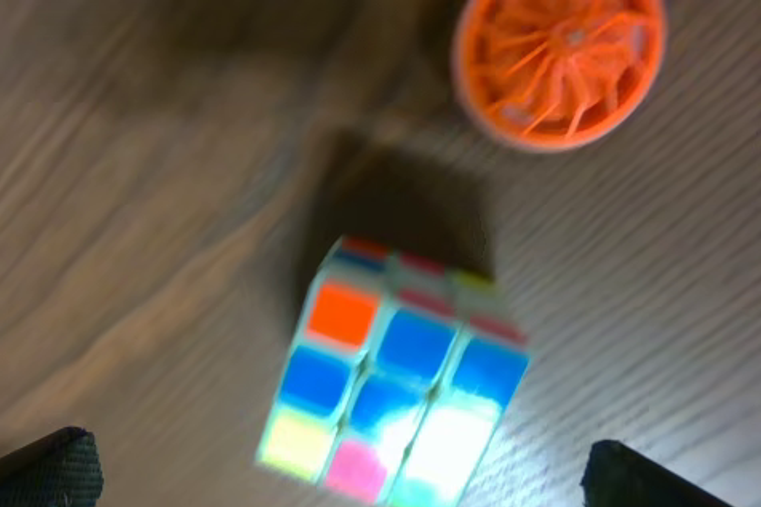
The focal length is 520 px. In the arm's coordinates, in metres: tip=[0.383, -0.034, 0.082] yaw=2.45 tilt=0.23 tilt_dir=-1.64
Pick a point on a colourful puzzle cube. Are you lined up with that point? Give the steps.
Colourful puzzle cube: pixel (408, 357)
Going straight down, the gripper lands at: (357, 388)
Error right in the image ≈ 0.013 m
Error up in the image ≈ 0.009 m
Image right, in the arm's axes = (cos(yaw), sin(yaw)) = (cos(2.45), sin(2.45)) = (-0.770, 0.638)
Image up, in the arm's axes = (-sin(yaw), cos(yaw)) = (-0.638, -0.770)
Move = error right * image right + error up * image up = 0.013 * (-0.770, 0.638) + 0.009 * (-0.638, -0.770) = (-0.016, 0.001) m
New position = tip + move = (0.383, -0.034) + (-0.016, 0.001) = (0.367, -0.033) m
Length of the move = sqrt((-0.016)^2 + 0.001^2) = 0.016 m
Lined up (within 0.02 m)? 0.016 < 0.02, so yes
